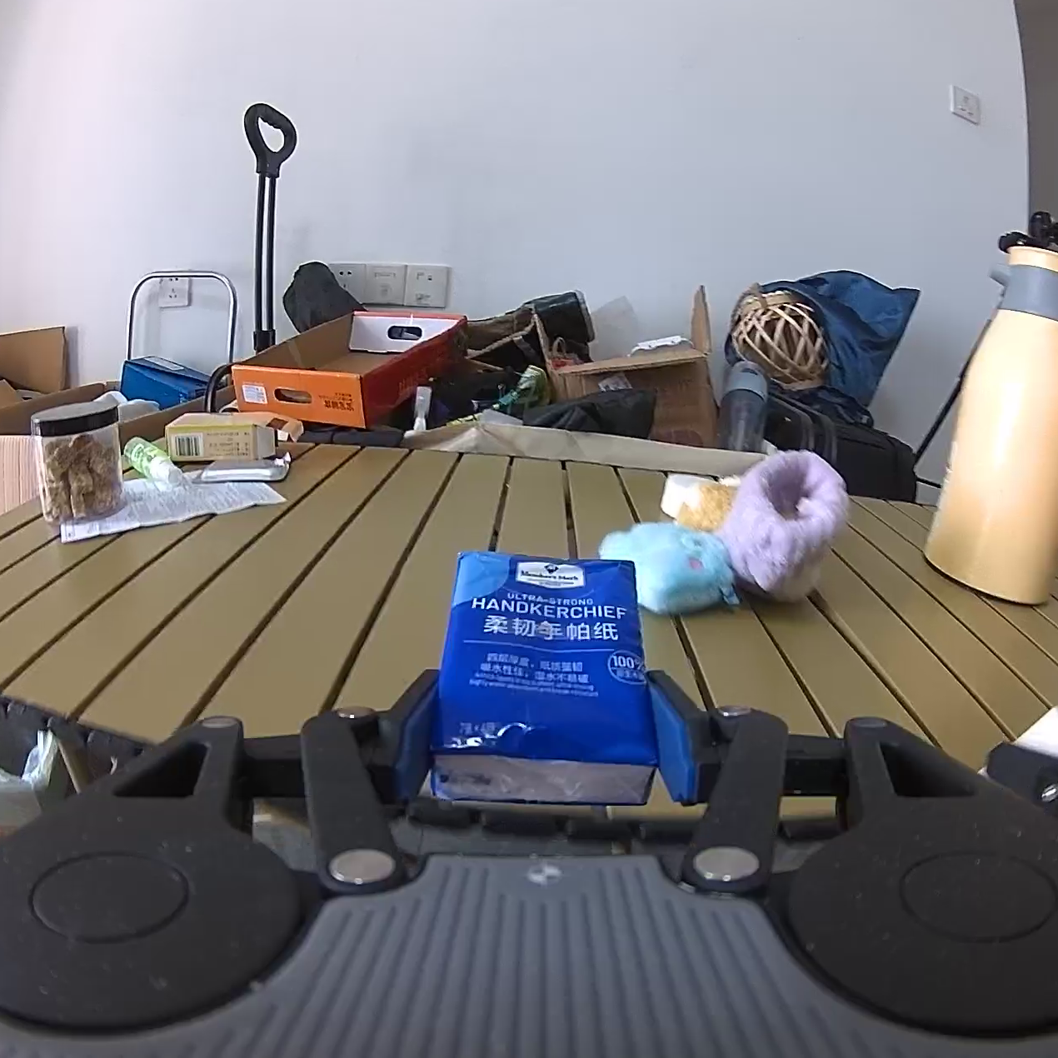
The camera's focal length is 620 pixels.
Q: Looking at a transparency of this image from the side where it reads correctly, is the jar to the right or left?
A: left
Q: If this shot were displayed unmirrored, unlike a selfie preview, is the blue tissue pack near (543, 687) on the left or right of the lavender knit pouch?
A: left
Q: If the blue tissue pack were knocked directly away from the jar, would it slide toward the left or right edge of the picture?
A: right
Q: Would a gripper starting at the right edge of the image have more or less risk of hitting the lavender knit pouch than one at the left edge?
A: more
